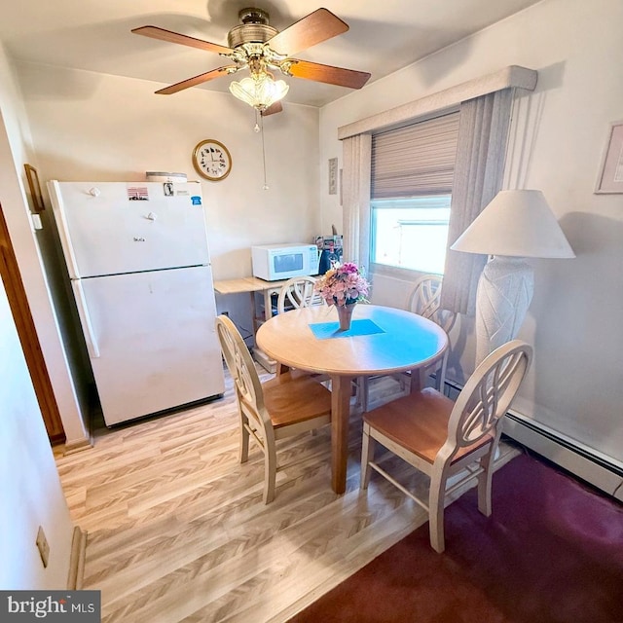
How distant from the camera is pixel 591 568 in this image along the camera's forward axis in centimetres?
139

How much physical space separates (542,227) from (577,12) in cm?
104

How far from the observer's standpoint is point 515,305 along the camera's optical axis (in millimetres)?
1781

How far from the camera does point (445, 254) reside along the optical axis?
2318mm

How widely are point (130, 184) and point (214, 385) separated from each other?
1.52m

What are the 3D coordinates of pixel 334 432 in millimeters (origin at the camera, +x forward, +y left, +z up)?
(1723, -118, -626)

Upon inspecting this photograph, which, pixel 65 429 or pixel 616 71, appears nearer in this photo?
pixel 616 71

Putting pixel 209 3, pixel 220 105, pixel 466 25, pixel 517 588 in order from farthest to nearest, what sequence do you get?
pixel 220 105
pixel 466 25
pixel 209 3
pixel 517 588

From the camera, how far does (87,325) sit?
2094mm

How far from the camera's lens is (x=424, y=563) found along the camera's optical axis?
1.42 metres

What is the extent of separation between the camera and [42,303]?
6.31 feet

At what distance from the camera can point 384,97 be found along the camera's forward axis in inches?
104

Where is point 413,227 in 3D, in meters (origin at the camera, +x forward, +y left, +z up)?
(2.78, -0.85, 0.70)

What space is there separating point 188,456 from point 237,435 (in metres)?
0.32

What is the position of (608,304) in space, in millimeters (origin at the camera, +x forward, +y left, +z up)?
(1651, -1471, 36)

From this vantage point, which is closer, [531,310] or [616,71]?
[616,71]

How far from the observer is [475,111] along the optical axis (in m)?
1.94

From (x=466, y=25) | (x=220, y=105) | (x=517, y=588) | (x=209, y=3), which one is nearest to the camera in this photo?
(x=517, y=588)

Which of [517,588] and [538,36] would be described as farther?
[538,36]

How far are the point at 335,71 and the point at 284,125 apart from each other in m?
1.67

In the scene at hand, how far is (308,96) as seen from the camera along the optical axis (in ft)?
9.93

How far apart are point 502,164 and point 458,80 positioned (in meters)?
0.66

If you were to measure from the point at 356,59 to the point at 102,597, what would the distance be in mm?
3220
